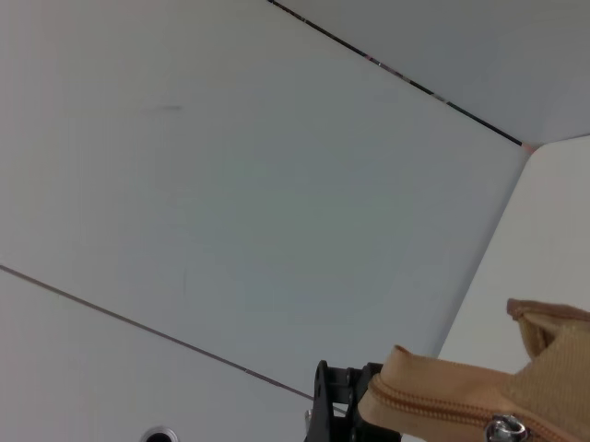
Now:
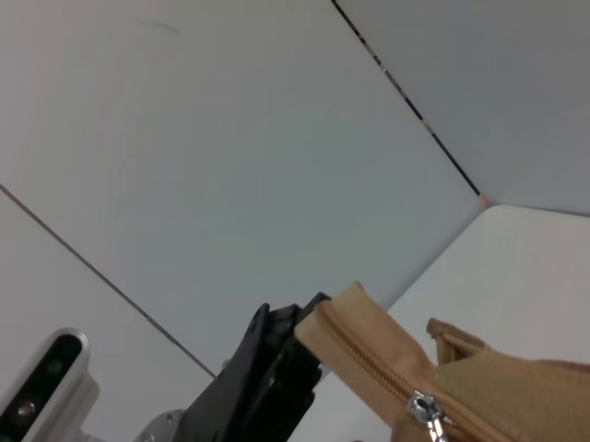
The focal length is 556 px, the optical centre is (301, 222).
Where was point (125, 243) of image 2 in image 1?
[203, 312]
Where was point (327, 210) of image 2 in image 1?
[375, 214]
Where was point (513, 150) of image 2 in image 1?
[532, 91]
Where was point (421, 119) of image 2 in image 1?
[431, 94]
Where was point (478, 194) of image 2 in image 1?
[520, 144]
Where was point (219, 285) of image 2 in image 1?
[301, 320]
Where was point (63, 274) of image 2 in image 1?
[160, 359]
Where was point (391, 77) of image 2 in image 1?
[388, 68]
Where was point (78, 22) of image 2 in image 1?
[94, 135]
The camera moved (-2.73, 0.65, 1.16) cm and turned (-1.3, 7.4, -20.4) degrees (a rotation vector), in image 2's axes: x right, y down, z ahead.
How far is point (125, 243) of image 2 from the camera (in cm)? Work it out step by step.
In image 1: (203, 312)
Lens distortion: small
Without the rotation = (203, 312) rotated by (1.3, -7.4, 20.4) degrees = (104, 248)
Disparity in x = 104 − 125 = -21 px
Pixels from centre = 104 − 301 = -197 px
Depth = (focal length × move right − pixels from centre × move ahead) / disparity = (556 × (-2.73) − (-197) × 1.16) / (-21) = (-1517.88 − (-228.52)) / (-21) = -1289.36 / (-21) = 61.4 cm
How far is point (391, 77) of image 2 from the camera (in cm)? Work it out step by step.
In image 1: (388, 68)
Lens distortion: small
Without the rotation = (388, 68) rotated by (1.3, -7.4, 20.4) degrees = (367, 85)
Disparity in x = 367 − 391 = -24 px
Pixels from centre = 367 − 301 = 66 px
Depth = (focal length × move right − pixels from centre × move ahead) / disparity = (556 × (-2.73) − 66 × 1.16) / (-24) = (-1517.88 − 76.56) / (-24) = -1594.44 / (-24) = 66.4 cm
